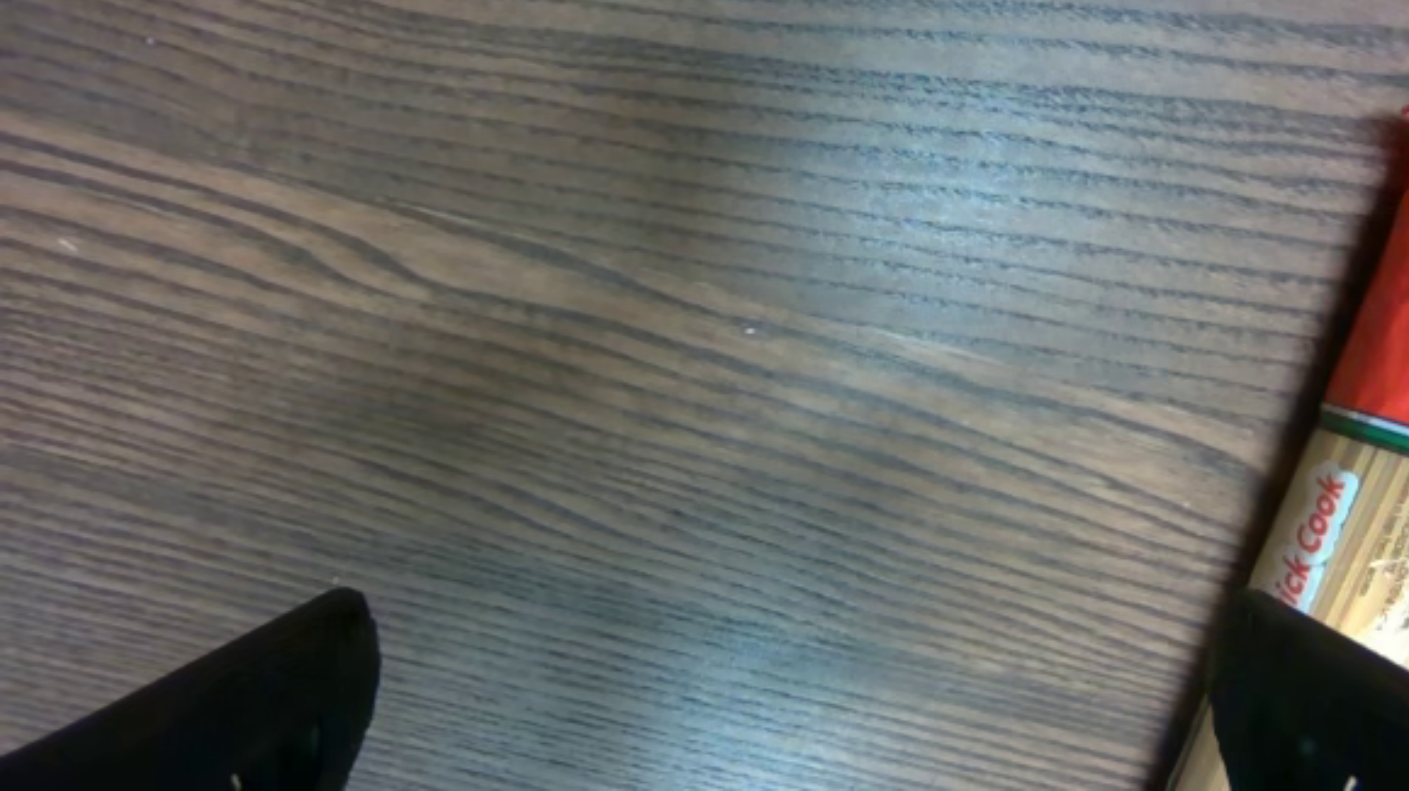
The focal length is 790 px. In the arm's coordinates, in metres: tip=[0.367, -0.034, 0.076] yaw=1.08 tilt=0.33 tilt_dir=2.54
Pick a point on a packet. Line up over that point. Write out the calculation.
Packet: pixel (1407, 556)
Going straight down, the gripper lands at: (762, 457)
Error right in the picture ≈ 0.129 m
Error up in the picture ≈ -0.012 m
Picture right, in the arm's axes = (cos(yaw), sin(yaw)) = (cos(1.08), sin(1.08)) = (0.471, 0.882)
Picture up, in the arm's axes = (-sin(yaw), cos(yaw)) = (-0.882, 0.471)
Move = error right * picture right + error up * picture up = 0.129 * (0.471, 0.882) + (-0.012) * (-0.882, 0.471) = (0.071, 0.108) m
Goal = tip + move = (0.367, -0.034) + (0.071, 0.108) = (0.438, 0.074) m
Length of the move = sqrt(0.071^2 + 0.108^2) = 0.129 m
Lined up to begin with (within 0.02 m)? 0.129 >= 0.02, so no
